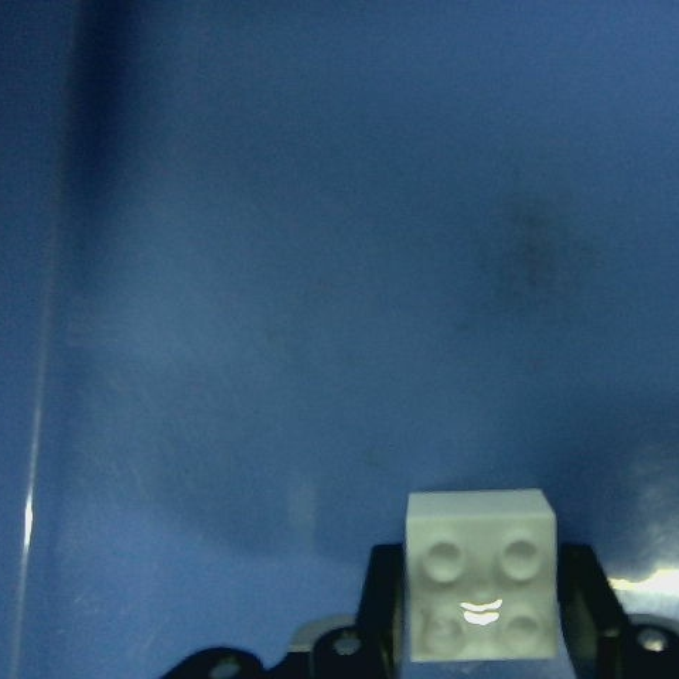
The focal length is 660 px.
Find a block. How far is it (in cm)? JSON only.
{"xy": [480, 545], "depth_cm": 14.0}
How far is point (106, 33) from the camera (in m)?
0.152
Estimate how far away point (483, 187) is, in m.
0.156
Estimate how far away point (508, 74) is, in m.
0.154
